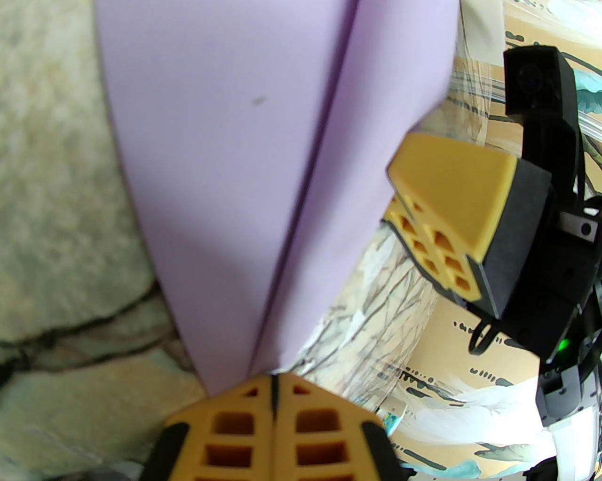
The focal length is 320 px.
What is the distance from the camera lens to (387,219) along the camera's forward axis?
12.1 centimetres

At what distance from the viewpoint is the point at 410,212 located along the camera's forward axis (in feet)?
0.314

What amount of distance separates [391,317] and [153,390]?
194 millimetres

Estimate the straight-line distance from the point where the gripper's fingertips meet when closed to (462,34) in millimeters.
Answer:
260

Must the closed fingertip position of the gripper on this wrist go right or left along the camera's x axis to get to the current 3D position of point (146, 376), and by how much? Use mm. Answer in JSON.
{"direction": "left", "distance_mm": 20}

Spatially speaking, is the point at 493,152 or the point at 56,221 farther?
the point at 493,152

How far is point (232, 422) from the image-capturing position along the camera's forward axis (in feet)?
0.229

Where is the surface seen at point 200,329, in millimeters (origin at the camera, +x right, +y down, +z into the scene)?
(-15, 20, 61)

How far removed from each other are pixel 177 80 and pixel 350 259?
0.074 meters

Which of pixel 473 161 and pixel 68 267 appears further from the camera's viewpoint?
pixel 473 161

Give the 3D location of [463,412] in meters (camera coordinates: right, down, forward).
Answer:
(0.456, 0.432, 0.536)

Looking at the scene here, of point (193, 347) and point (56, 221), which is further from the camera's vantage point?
point (193, 347)

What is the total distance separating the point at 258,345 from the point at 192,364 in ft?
0.074

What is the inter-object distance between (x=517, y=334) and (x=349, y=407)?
79 millimetres

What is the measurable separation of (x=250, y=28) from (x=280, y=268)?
0.052 metres

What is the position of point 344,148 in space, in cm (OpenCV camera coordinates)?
(1.6, -1.9, 6.9)

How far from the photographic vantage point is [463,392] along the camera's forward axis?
548 mm

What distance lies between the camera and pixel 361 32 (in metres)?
0.060

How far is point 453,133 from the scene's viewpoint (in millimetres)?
199

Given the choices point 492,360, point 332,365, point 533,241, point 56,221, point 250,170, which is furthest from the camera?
point 492,360

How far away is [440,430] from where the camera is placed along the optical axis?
562mm

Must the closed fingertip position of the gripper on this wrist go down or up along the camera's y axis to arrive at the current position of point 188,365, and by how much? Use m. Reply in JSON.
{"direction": "up", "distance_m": 0.016}

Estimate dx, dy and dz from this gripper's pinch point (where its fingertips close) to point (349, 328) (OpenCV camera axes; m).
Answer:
(0.041, -0.001, 0.046)

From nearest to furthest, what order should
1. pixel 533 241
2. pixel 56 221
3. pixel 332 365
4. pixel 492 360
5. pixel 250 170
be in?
1. pixel 56 221
2. pixel 250 170
3. pixel 533 241
4. pixel 332 365
5. pixel 492 360

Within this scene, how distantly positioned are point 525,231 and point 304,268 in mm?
75

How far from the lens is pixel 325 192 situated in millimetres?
71

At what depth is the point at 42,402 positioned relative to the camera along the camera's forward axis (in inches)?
1.41
